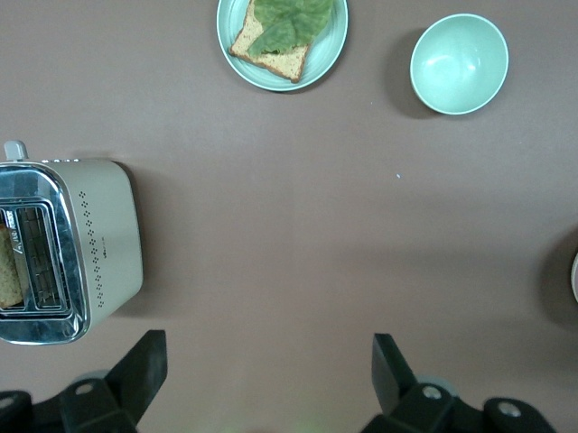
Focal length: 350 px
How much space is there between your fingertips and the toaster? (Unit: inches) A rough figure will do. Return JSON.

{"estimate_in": 16}

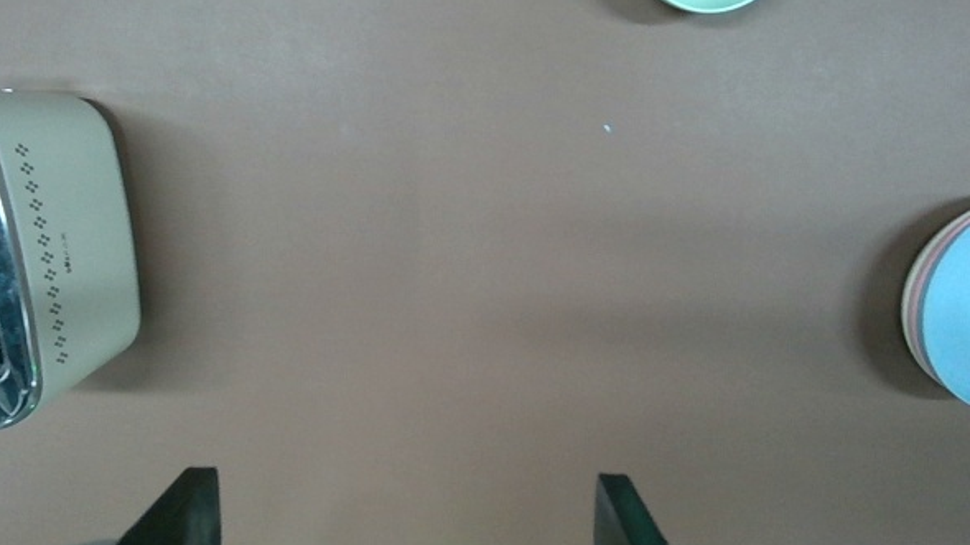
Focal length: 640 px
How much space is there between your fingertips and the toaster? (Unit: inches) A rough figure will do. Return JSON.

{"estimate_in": 16}

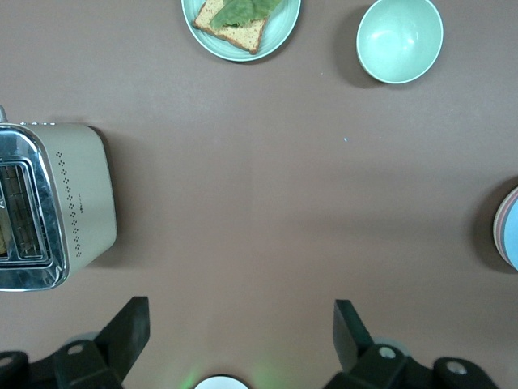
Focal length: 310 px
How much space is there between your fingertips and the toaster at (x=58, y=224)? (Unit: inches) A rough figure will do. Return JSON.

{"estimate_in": 16}

